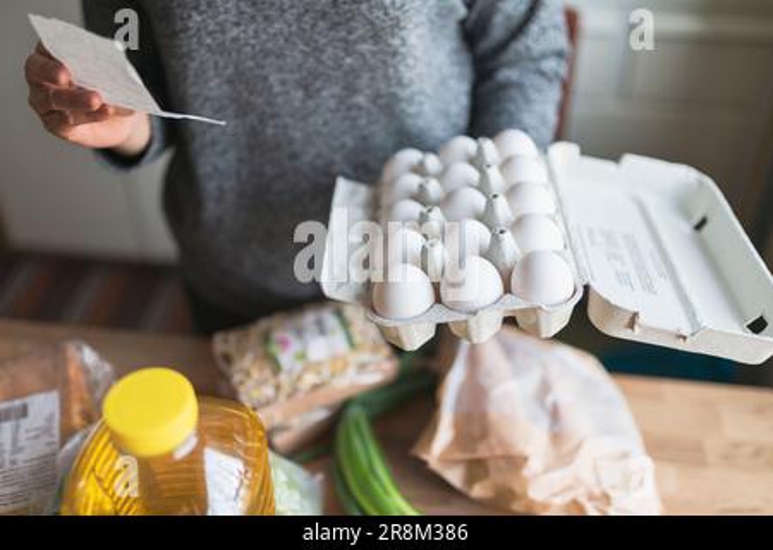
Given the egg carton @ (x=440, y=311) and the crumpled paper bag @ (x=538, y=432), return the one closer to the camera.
egg carton

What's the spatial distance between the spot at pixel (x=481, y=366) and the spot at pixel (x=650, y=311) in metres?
0.200

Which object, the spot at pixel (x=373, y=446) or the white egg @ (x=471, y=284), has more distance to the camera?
spot at pixel (x=373, y=446)

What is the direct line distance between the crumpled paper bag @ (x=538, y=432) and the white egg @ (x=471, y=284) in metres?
0.191

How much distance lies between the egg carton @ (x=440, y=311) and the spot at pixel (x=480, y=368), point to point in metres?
0.179

